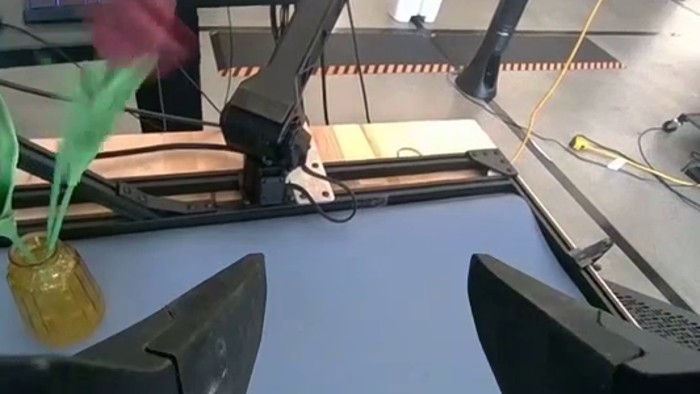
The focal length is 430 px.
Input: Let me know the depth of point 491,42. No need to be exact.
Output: About 245cm
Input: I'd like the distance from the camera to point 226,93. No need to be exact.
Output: About 218cm
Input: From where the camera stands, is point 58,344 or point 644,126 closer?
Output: Point 58,344
